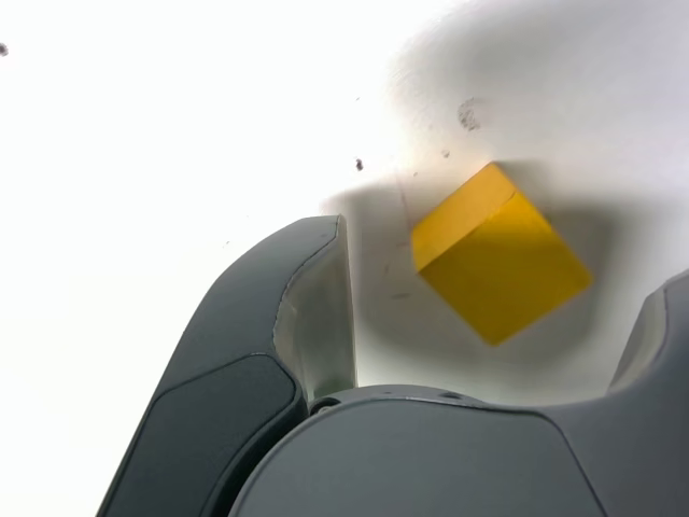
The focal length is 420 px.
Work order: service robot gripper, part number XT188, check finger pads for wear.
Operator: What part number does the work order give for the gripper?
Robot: The work order gives the part number XT188.
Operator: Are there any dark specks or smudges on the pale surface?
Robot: Yes, there are a few.
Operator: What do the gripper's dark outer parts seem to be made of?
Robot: They seem to be made of grey plastic.
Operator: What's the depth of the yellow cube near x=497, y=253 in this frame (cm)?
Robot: 13.0 centimeters
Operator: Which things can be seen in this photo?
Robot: A yellow block, a grey gripper and a white surface with a few dark marks are in view.
